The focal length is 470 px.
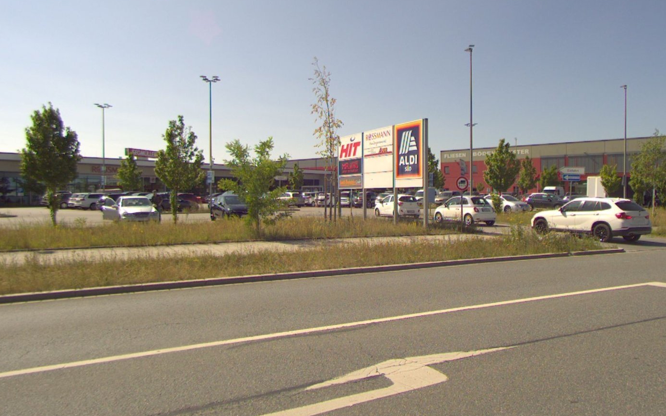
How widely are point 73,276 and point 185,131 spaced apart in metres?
14.2

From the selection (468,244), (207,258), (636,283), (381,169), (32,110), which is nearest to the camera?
(636,283)

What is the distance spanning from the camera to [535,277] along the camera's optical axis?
28.5 feet

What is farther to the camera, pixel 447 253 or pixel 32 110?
pixel 32 110

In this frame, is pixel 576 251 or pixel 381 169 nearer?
pixel 576 251

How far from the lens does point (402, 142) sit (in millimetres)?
20971

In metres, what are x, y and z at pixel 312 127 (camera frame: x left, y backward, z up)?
(0.83, -18.83, 3.09)

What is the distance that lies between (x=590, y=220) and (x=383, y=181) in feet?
29.0

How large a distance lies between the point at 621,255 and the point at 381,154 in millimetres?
12170

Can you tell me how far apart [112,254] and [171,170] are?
1177 centimetres

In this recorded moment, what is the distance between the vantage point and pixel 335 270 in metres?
9.71

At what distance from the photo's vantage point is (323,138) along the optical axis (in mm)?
18582

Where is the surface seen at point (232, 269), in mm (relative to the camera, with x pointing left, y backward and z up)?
(1983, -9417, -1167)

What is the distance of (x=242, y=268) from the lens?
9.33 m

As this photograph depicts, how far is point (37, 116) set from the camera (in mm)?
18530

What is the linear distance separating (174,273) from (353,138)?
1714cm

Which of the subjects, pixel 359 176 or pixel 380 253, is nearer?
pixel 380 253

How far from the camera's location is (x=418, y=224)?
18387 mm

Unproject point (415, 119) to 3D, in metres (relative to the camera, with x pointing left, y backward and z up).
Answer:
(-3.55, -20.07, 3.66)

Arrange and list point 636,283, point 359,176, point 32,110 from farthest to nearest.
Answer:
point 359,176 → point 32,110 → point 636,283

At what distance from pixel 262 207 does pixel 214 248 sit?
3.90 metres

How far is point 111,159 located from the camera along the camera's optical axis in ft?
223

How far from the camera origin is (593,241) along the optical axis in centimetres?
1420
